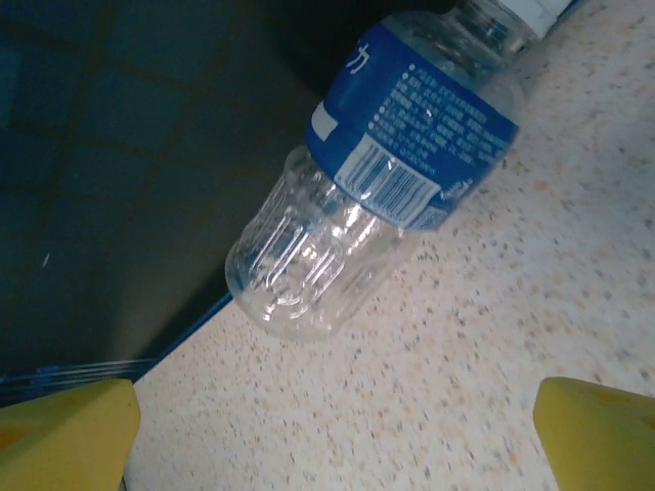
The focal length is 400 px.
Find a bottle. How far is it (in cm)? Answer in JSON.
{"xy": [412, 125], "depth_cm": 11.5}
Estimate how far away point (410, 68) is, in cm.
11.1
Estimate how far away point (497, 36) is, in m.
0.114
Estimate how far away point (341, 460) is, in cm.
20.7
